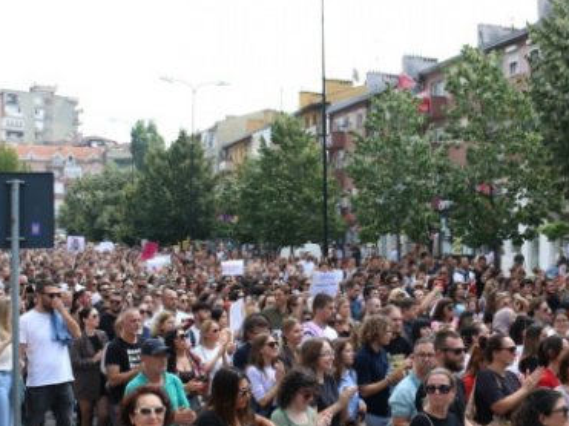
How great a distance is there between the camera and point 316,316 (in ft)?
38.2

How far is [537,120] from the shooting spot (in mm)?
27606

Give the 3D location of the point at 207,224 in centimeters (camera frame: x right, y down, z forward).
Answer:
(-472, 72, 7026)

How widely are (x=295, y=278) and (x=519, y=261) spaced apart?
4981 millimetres

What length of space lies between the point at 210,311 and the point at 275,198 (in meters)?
41.4

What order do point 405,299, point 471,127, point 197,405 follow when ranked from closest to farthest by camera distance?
1. point 197,405
2. point 405,299
3. point 471,127

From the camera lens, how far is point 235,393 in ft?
20.8

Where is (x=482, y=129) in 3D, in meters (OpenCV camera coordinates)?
(6.23, -2.63, 35.70)

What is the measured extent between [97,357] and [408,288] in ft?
30.4

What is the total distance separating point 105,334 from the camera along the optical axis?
1311 cm

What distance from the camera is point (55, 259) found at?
164 ft

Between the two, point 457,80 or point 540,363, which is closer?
point 540,363

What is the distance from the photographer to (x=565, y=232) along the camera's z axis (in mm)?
35641

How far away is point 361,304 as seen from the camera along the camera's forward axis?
17.9 metres

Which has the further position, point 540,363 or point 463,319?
point 463,319

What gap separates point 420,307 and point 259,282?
7352mm

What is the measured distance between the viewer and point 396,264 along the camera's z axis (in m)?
31.4

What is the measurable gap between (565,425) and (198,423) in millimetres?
2074

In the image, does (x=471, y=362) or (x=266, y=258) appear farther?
(x=266, y=258)

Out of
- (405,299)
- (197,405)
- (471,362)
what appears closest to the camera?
(471,362)

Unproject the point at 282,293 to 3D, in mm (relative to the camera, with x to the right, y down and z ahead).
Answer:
(-21, 1150, 16180)

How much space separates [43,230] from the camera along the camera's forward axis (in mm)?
9490

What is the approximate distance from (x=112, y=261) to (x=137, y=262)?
2.99 m
